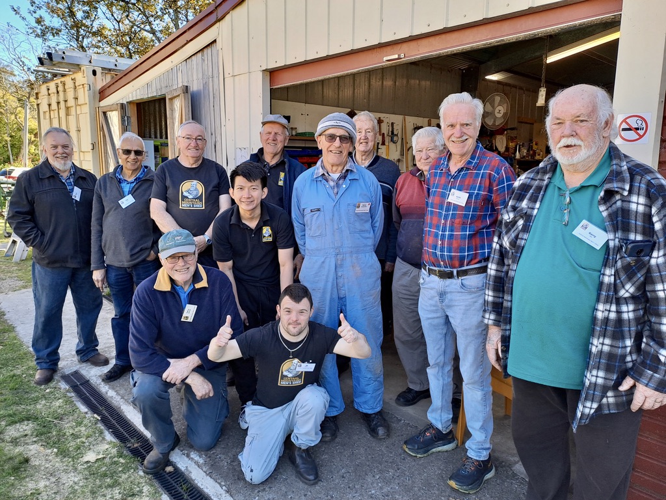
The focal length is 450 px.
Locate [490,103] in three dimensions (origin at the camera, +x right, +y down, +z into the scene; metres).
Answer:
(2.10, -1.95, 5.98)

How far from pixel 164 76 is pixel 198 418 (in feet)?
17.4

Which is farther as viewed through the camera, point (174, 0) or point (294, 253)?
point (174, 0)

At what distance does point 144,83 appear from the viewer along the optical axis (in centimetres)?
692

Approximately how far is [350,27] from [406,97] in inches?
163

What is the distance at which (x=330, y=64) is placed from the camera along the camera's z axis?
12.9ft

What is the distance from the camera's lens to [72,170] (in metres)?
3.62

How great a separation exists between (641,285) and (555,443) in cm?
77

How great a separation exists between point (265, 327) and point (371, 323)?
25.3 inches

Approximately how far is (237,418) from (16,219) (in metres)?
2.22

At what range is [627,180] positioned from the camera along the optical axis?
149cm

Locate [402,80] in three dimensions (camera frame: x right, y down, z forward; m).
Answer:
(1.14, -2.78, 7.39)

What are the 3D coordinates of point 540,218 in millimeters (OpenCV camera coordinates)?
(784, -119, 1701)

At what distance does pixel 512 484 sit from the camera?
7.66ft

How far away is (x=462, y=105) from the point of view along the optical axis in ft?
7.23

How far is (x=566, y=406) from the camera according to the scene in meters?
1.74

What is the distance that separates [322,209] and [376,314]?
72 centimetres

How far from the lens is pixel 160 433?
2502 mm

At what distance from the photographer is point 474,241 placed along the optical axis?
2.23 m

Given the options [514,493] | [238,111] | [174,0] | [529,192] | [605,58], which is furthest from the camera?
[174,0]

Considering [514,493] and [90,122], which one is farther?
[90,122]

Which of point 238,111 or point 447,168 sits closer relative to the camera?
point 447,168

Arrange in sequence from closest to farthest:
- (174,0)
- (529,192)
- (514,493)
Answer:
(529,192), (514,493), (174,0)
